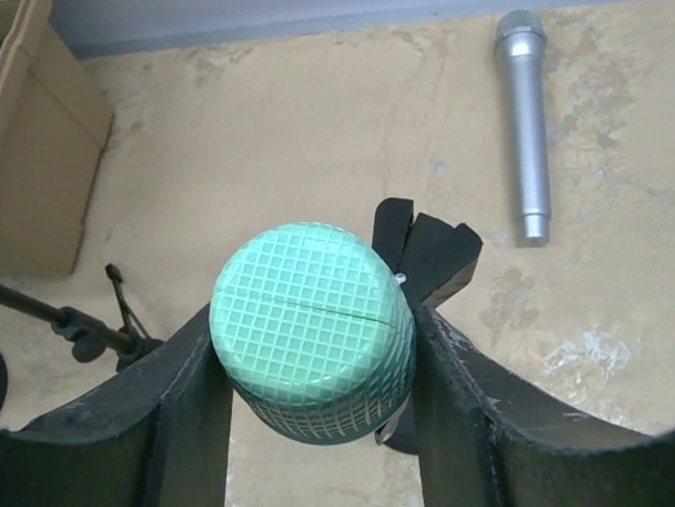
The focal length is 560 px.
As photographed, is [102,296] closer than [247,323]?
No

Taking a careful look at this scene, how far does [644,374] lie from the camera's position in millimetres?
443

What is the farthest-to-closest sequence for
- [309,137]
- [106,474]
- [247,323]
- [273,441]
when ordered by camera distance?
1. [309,137]
2. [273,441]
3. [247,323]
4. [106,474]

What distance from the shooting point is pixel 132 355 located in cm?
43.6

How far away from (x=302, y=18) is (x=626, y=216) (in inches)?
15.64

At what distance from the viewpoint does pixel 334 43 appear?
1.995 ft

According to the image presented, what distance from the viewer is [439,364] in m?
0.103

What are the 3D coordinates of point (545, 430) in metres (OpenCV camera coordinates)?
(0.027, 0.023, 0.073)

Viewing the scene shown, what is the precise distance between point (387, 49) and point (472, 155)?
157 millimetres

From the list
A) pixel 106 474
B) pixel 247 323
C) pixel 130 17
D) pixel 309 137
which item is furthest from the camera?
pixel 130 17

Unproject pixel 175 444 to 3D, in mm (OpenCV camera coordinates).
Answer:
(-24, 29, 84)

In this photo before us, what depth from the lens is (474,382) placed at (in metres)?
0.093

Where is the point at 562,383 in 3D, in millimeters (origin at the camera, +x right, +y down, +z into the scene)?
(180, 104, 449)

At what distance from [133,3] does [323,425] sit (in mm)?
628

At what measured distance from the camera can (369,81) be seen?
0.583 metres

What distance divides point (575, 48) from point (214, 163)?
1.258ft

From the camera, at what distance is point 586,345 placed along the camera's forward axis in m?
0.458

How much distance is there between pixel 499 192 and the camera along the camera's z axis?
516mm

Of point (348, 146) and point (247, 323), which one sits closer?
point (247, 323)

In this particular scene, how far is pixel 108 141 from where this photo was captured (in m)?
0.604

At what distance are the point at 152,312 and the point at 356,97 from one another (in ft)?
0.970

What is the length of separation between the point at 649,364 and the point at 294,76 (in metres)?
0.433

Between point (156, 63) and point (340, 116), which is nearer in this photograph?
point (340, 116)
